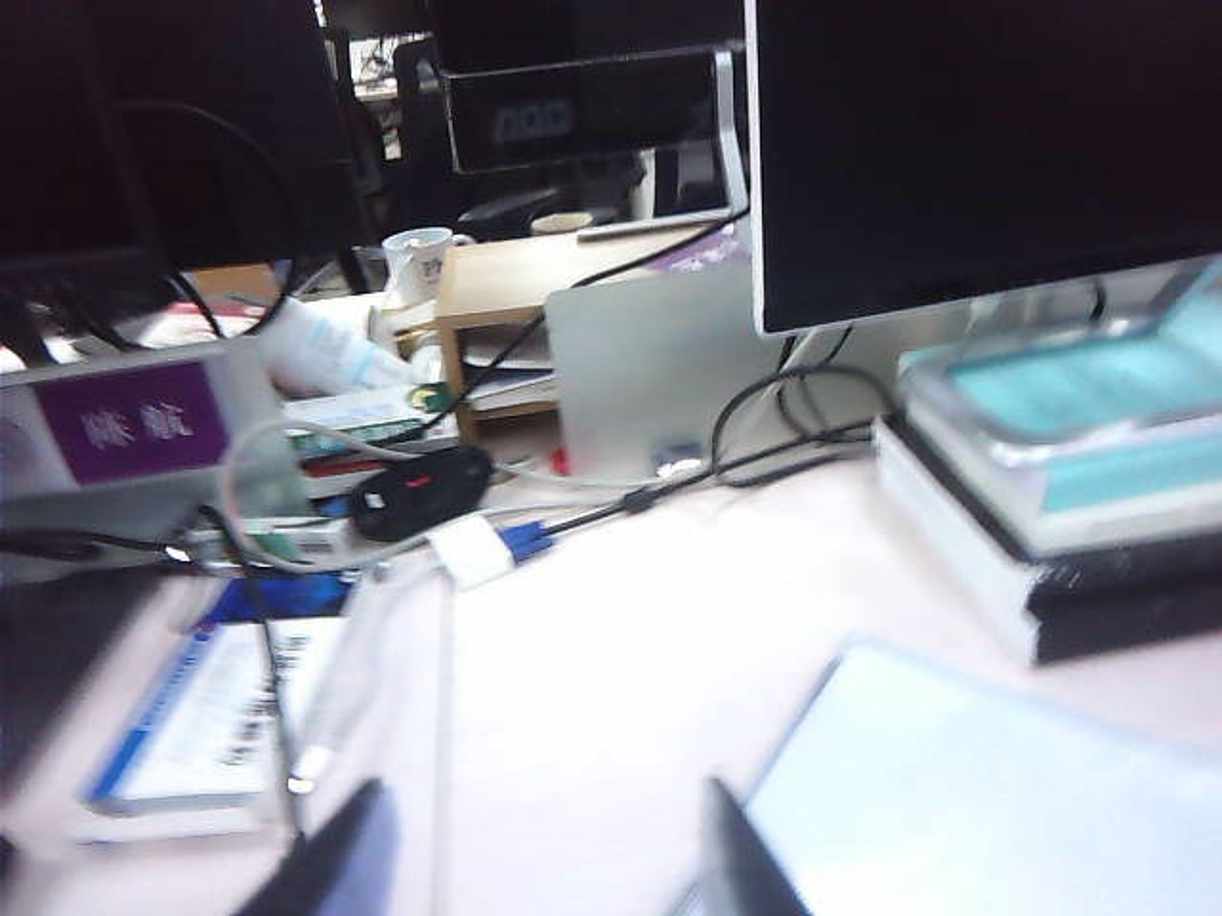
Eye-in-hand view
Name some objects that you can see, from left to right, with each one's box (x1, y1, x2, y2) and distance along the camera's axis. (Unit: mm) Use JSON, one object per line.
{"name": "purple name plate", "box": [36, 363, 229, 485], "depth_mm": 577}
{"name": "black computer monitor", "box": [84, 0, 372, 269], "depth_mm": 594}
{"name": "blue and white book", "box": [84, 576, 349, 817], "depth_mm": 448}
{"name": "white plastic bottle", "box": [256, 298, 416, 397], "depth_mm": 680}
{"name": "black computer mouse", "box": [348, 445, 493, 542], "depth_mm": 617}
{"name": "white mug", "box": [382, 227, 474, 307], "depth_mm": 917}
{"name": "black computer monitor", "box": [428, 0, 743, 172], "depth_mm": 685}
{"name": "black computer monitor", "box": [747, 0, 1222, 332], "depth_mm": 428}
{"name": "teal plastic box", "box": [901, 261, 1222, 513], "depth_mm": 504}

